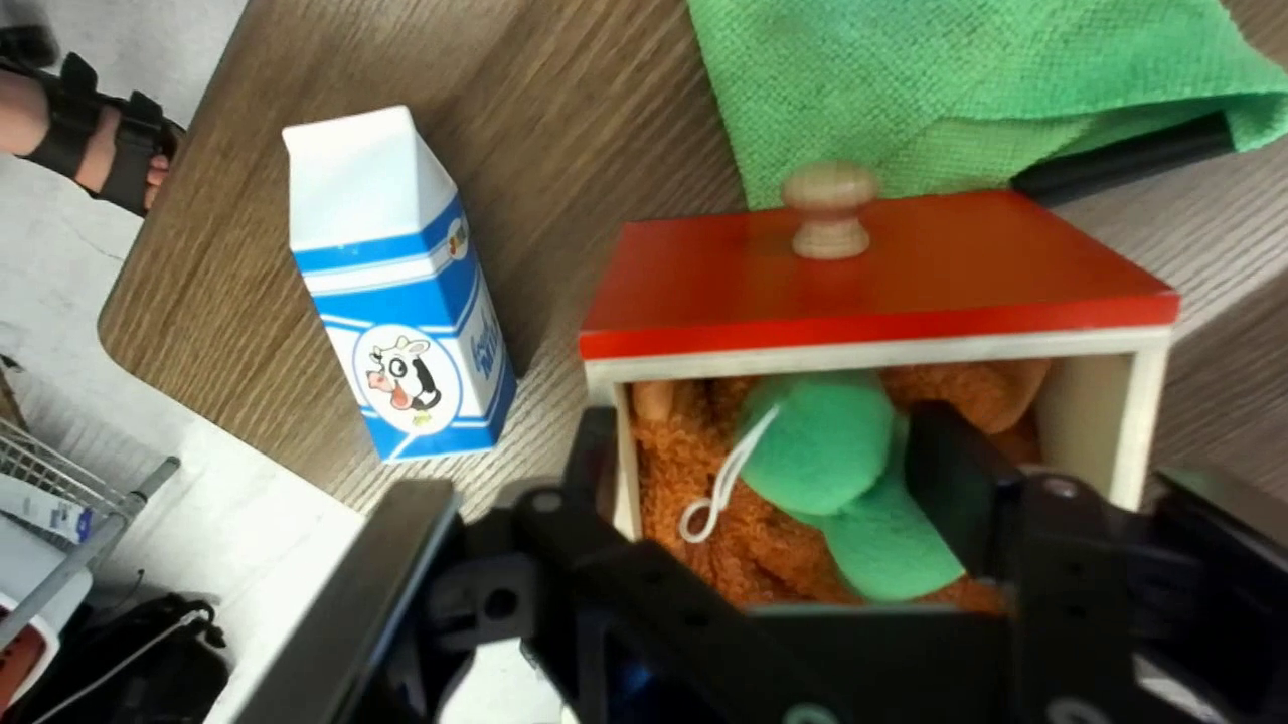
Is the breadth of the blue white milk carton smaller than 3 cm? No
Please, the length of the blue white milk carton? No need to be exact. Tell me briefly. 10 cm.
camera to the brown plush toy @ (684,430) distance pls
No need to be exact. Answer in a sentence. The brown plush toy @ (684,430) sits about 18 cm away.
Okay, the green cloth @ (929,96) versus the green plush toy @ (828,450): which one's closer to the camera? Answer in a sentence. The green plush toy is closer.
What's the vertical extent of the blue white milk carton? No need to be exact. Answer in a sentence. It's 4 cm tall.
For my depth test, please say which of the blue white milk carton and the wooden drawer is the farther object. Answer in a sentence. The blue white milk carton is deeper.
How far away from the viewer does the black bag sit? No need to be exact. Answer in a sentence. The camera is 140 cm from the black bag.
